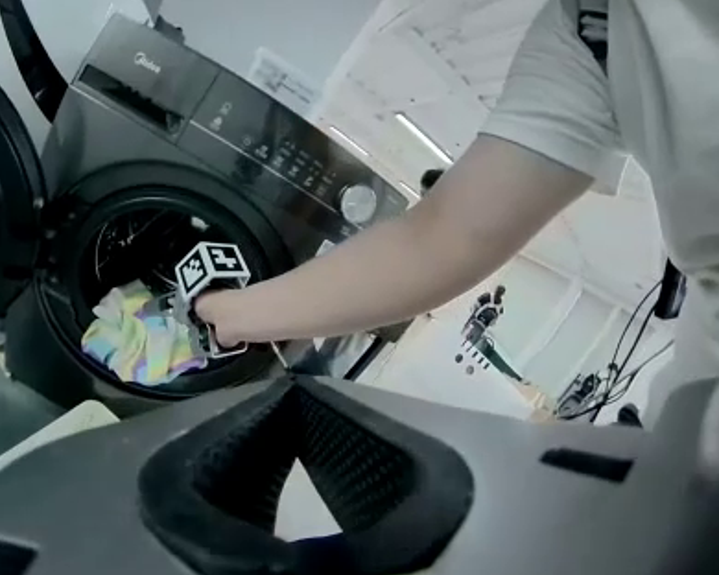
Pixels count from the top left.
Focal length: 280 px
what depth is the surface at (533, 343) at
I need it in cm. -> 420.0 cm.
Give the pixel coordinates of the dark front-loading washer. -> (231, 129)
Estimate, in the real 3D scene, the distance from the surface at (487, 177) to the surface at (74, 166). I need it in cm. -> 53.2 cm.
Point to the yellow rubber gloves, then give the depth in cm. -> I can't find the yellow rubber gloves in this picture.
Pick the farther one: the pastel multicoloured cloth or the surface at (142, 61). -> The pastel multicoloured cloth.
